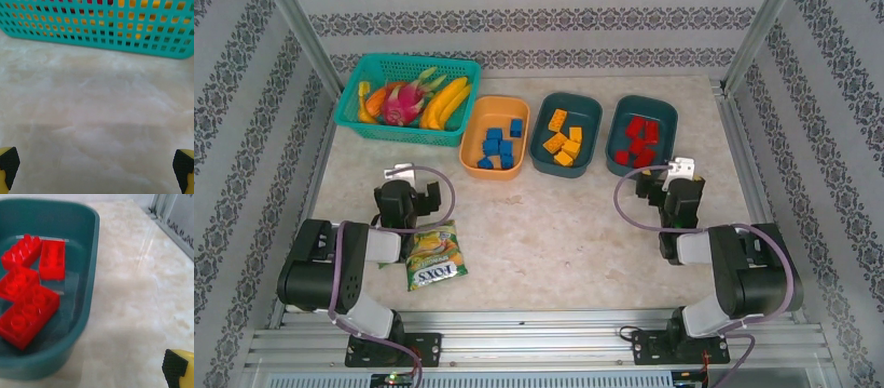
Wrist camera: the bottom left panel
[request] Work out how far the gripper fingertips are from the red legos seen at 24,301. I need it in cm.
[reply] About 11.6 centimeters.
